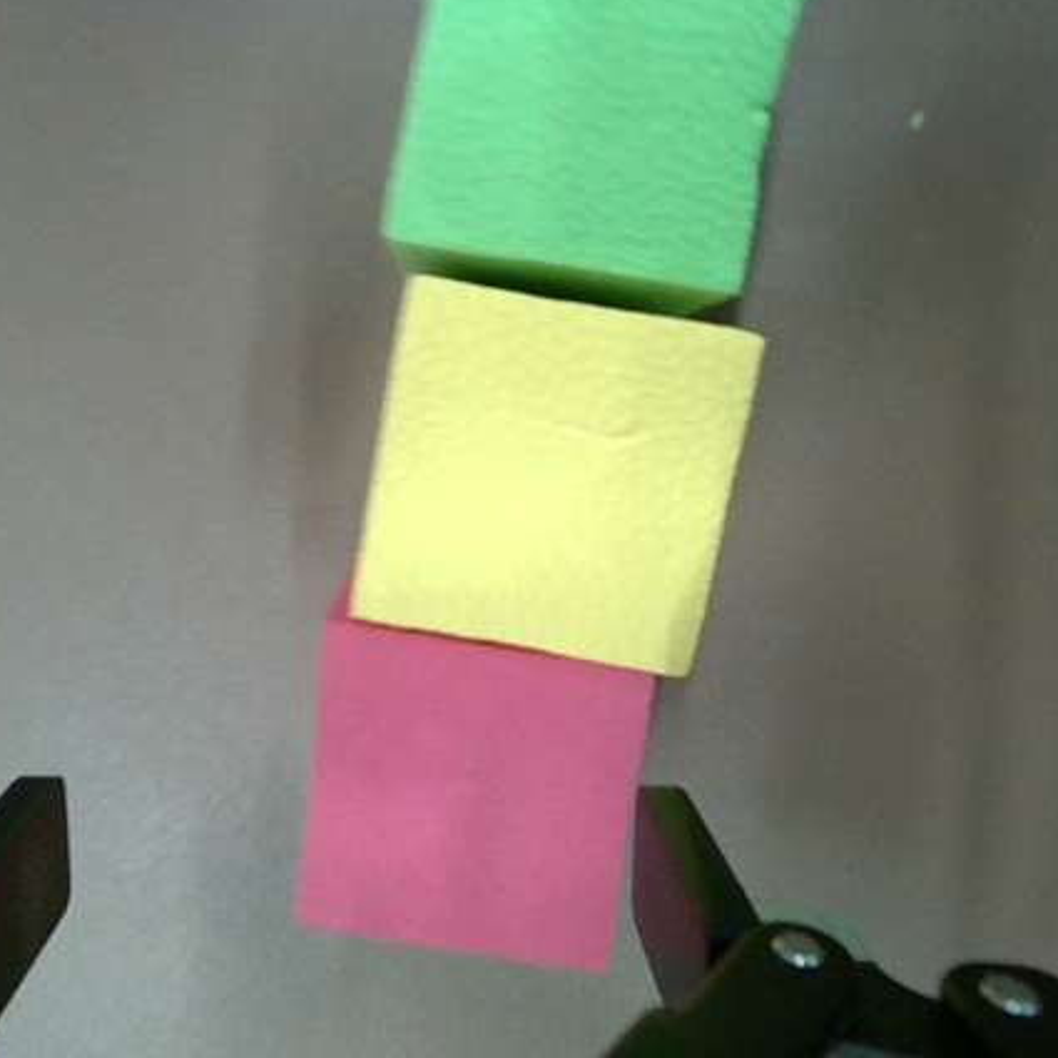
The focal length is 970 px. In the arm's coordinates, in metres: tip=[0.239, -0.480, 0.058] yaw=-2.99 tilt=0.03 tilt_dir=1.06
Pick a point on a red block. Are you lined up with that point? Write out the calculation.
Red block: pixel (474, 787)
Spot straight below the gripper: (356, 815)
Gap right in the picture ≈ 0.021 m
Gap up in the picture ≈ 0.005 m
Picture right, in the arm's axes = (cos(yaw), sin(yaw)) = (cos(-2.99), sin(-2.99)) = (-0.989, -0.151)
Picture up, in the arm's axes = (-sin(yaw), cos(yaw)) = (0.151, -0.989)
Move = gap right · picture right + gap up · picture up = 0.021 · (-0.989, -0.151) + 0.005 · (0.151, -0.989) = (-0.020, -0.008) m
New position = tip + move = (0.239, -0.480) + (-0.020, -0.008) = (0.219, -0.488) m
Distance to move = √((-0.020)² + (-0.008)²) = 0.022 m
Lined up (within 0.02 m)? 0.022 ≥ 0.02, so no
